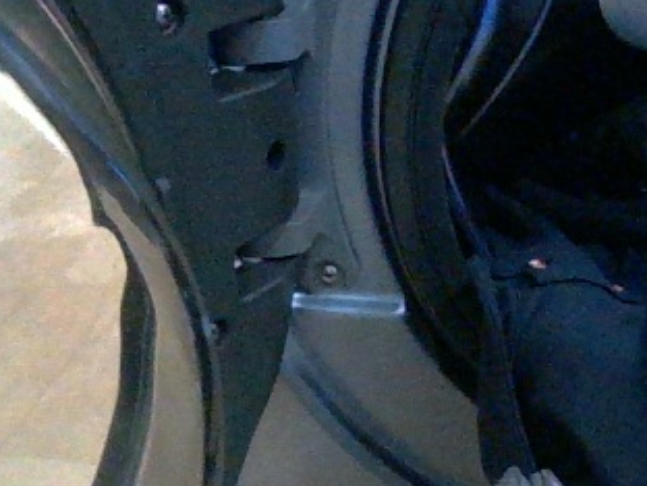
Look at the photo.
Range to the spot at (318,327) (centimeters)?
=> Its depth is about 42.1 centimeters.
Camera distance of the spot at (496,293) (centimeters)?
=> The spot at (496,293) sits about 38.2 centimeters away.
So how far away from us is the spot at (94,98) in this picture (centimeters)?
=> Looks like 24.0 centimeters.
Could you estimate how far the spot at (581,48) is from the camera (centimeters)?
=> The camera is 74.4 centimeters from the spot at (581,48).
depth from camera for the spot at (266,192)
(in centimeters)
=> About 34.4 centimeters.
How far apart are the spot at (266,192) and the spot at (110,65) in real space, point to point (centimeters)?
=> Straight line: 10.2 centimeters.
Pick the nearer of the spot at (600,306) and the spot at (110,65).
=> The spot at (110,65).
